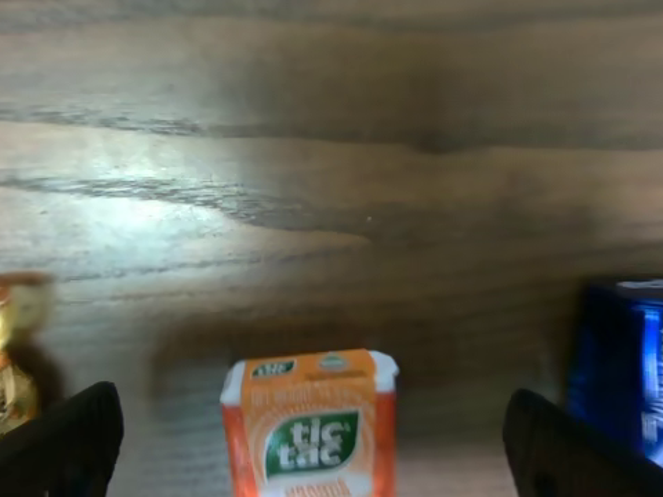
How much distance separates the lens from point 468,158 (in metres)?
0.11

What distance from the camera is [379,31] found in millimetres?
107

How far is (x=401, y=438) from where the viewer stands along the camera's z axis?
0.12 m

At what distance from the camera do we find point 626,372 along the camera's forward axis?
0.10 m

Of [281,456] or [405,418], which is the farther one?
[405,418]

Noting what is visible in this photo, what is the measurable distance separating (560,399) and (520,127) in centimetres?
7.4

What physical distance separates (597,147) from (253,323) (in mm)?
98

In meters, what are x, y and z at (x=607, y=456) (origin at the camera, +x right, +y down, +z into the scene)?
(0.041, 0.031, 0.069)

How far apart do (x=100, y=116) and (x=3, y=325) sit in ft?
0.18

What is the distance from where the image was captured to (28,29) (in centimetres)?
9.7

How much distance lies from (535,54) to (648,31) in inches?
1.15

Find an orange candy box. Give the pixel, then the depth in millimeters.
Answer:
[314, 423], 97 millimeters

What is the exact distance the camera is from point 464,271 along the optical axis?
11.8 cm

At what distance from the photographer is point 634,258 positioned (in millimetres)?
123

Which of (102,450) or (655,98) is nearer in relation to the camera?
(102,450)

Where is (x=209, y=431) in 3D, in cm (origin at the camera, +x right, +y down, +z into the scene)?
(-3.2, 4.8, 11.6)

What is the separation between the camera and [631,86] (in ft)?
0.38
